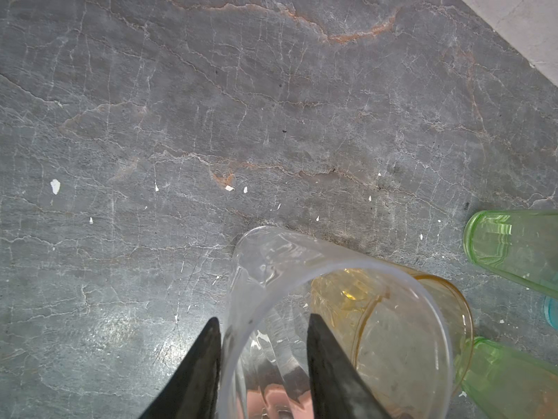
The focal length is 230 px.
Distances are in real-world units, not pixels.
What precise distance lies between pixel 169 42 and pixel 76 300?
0.205 m

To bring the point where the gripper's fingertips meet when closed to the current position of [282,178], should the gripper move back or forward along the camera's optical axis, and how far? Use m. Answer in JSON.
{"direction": "forward", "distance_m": 0.116}

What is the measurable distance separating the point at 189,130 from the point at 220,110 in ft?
0.100

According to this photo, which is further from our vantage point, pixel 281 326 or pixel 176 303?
pixel 281 326

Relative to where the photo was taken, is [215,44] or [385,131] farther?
[385,131]

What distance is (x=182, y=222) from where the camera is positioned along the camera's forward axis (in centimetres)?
19.3

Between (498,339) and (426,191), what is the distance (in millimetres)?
199

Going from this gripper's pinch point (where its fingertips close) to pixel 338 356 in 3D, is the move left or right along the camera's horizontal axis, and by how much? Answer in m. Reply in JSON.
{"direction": "right", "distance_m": 0.025}

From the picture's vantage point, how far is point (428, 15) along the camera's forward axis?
0.237 m

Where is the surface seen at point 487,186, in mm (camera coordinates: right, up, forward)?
(232, 25, 276)

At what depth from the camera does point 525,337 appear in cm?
31.2

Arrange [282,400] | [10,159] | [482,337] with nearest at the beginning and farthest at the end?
[10,159] → [282,400] → [482,337]

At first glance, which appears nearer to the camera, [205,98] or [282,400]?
[205,98]

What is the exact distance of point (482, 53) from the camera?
0.850ft

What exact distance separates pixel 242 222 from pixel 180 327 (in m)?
0.098

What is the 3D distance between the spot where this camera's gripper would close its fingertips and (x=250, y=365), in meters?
0.150

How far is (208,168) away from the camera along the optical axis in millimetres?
194

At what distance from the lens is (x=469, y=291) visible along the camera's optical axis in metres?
0.282

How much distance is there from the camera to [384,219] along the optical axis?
0.799 feet

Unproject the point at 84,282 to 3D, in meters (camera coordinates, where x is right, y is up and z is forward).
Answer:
(-0.153, -0.054, 0.177)

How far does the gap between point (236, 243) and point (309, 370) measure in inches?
4.96

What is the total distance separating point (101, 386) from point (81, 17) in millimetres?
269

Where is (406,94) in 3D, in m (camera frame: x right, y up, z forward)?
(0.127, 0.108, 0.238)

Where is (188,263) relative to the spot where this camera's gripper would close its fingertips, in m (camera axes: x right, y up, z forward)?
(-0.071, 0.005, 0.101)

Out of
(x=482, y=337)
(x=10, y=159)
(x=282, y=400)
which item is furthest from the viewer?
(x=482, y=337)

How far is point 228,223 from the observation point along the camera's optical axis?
0.203 m

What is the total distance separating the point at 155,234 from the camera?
0.617ft
